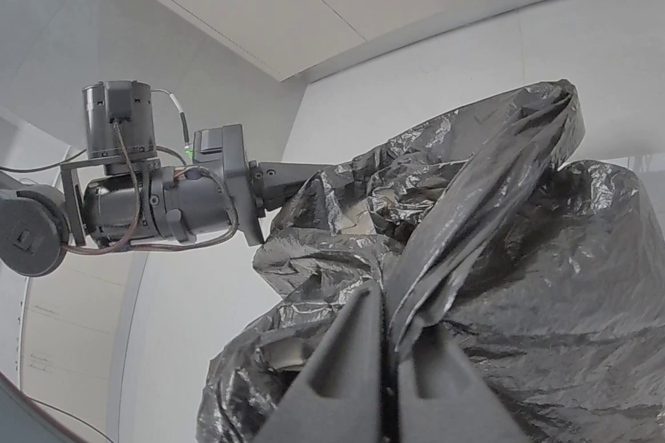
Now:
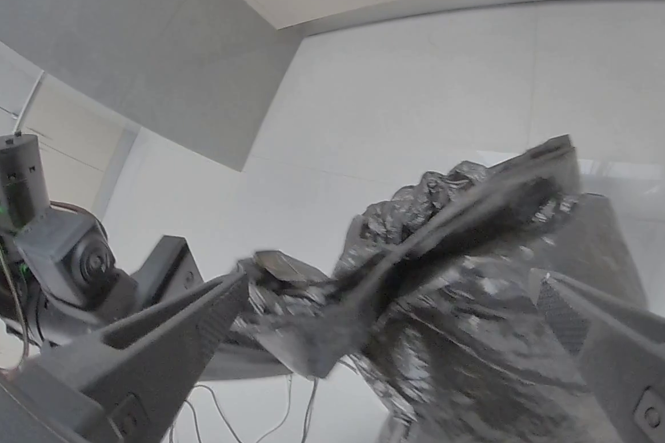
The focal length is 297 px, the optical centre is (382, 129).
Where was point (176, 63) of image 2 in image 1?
[187, 125]
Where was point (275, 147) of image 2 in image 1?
hidden
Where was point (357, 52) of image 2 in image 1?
[357, 91]
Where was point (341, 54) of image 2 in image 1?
[343, 95]
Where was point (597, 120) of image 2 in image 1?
[596, 115]
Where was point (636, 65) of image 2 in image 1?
[627, 49]
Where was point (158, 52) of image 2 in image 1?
[170, 117]
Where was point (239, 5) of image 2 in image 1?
[241, 63]
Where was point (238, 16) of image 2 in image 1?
[241, 74]
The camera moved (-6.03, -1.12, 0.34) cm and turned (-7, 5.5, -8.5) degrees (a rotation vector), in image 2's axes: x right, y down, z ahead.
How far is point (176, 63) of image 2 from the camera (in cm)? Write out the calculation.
Same point in image 1: (187, 125)
Lens distortion: too large to triangulate
Estimated depth ≈ 67.0 cm
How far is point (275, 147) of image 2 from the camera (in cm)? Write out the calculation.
Same point in image 1: hidden, so can't triangulate
Estimated depth ≈ 83.3 cm
